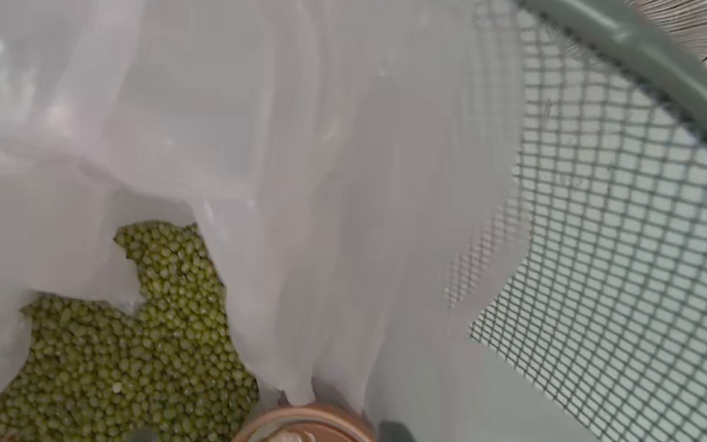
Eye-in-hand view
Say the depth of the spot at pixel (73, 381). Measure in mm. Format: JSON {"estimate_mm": 294}
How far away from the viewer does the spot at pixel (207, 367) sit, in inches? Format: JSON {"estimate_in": 12.5}
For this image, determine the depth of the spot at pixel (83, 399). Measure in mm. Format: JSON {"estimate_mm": 293}
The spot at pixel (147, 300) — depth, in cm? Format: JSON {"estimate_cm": 31.4}
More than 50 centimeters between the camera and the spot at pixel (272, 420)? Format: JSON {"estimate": false}
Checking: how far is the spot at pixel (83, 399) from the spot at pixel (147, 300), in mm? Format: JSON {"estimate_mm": 56}
